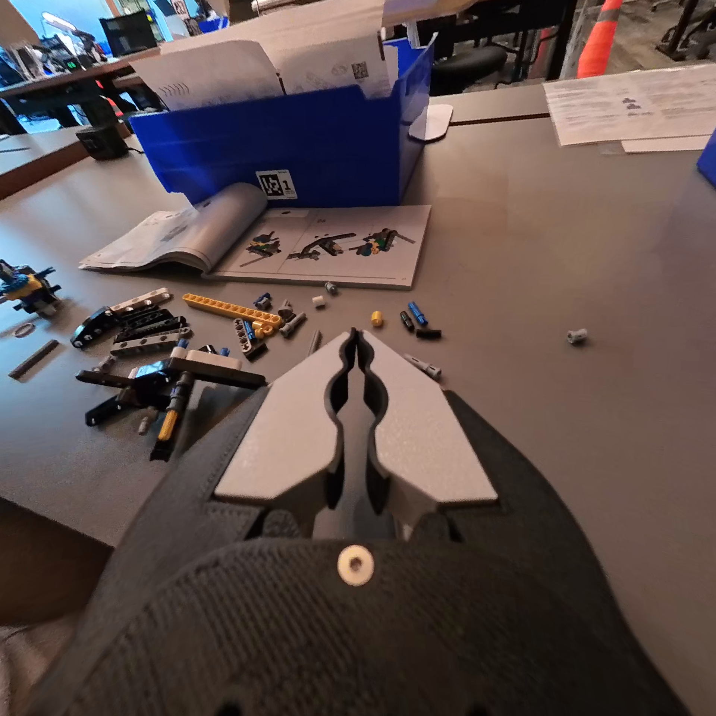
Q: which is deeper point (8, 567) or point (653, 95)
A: point (653, 95)
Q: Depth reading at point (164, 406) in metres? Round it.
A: approx. 0.19 meters
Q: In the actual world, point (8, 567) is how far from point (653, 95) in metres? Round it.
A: approx. 0.80 meters
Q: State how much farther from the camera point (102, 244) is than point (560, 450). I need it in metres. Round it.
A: approx. 0.23 meters
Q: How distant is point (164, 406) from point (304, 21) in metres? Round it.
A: approx. 0.30 meters
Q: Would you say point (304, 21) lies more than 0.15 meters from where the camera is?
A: yes
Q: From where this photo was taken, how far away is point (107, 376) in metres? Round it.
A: approx. 0.18 meters
